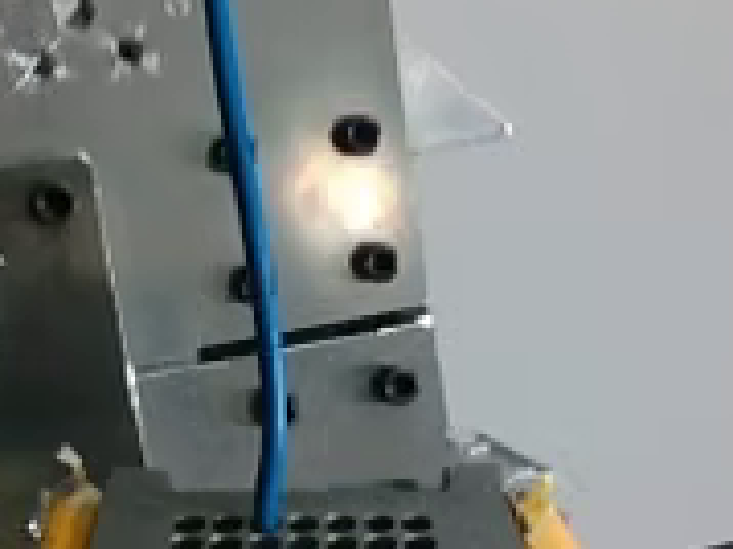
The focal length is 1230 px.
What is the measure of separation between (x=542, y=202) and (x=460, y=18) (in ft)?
0.178

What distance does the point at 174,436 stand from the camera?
279 millimetres

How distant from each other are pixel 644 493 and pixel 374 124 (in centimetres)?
14.9

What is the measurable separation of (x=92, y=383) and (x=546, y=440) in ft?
0.465

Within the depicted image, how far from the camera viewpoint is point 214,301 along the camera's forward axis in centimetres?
28.1

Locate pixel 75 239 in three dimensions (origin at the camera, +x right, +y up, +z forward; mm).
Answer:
(-63, 8, 266)

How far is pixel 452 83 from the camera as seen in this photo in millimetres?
309

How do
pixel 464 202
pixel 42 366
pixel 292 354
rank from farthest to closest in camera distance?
pixel 464 202 > pixel 292 354 > pixel 42 366

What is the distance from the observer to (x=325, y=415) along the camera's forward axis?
0.953 ft

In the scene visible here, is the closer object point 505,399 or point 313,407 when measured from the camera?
point 313,407

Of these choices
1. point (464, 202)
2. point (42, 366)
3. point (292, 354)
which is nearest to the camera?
point (42, 366)

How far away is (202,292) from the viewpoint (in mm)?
280

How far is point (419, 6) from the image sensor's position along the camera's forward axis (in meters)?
0.325

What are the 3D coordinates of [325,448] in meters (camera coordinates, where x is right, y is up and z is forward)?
(-0.010, -0.041, 0.291)

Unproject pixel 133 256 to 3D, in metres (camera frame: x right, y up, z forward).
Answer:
(-0.052, 0.004, 0.275)

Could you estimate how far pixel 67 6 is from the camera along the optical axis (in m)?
0.269

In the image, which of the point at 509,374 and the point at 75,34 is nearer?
the point at 75,34

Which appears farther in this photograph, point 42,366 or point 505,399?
point 505,399

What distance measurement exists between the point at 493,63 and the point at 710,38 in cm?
6.4

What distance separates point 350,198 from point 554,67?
8.3 centimetres

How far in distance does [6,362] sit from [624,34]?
0.617ft

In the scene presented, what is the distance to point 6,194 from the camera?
0.858 feet

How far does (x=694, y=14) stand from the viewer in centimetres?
35.1
